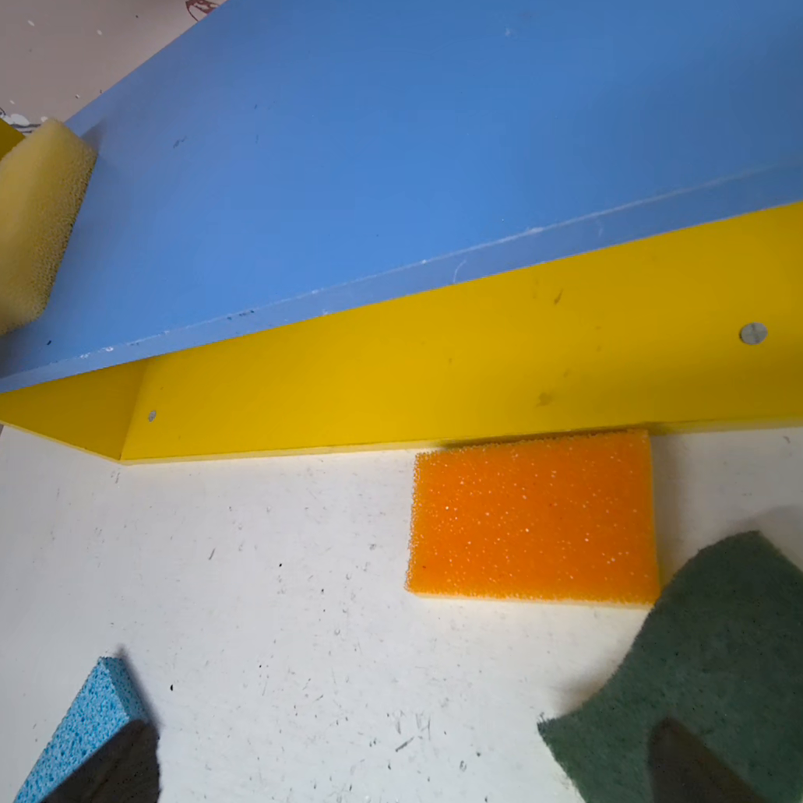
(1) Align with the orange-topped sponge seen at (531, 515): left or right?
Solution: My answer: right.
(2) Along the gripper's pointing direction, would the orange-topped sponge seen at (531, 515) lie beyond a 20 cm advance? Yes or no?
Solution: No
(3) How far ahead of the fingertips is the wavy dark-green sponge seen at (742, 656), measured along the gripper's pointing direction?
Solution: Approx. 7.2 cm.
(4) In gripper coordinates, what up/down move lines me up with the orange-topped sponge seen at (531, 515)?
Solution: In the gripper frame, the vertical correction needed to align with the orange-topped sponge seen at (531, 515) is 4.6 cm down.
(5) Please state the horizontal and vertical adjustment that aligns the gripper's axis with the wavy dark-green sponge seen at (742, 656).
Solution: Move the gripper 11.7 cm to the right and 5.4 cm down.
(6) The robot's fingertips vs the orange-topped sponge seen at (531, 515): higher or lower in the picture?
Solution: In the picture, the robot's fingertips appear lower than the orange-topped sponge seen at (531, 515).
